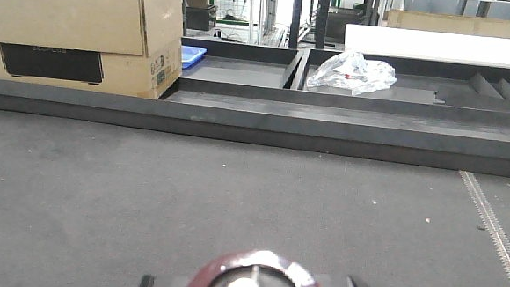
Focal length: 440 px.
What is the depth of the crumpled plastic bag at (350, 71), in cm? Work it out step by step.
Actual size ~ 29.7 cm
Edge pixels: (317, 68), (395, 77)
Size in pixels = sqrt((395 - 317)**2 + (77 - 68)**2) = 79 px
Depth = focal length * actual size / size in pixels = 440 * 29.7 / 79 = 165.4 cm
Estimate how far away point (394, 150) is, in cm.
93.5
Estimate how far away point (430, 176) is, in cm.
90.1
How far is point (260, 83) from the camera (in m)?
1.575
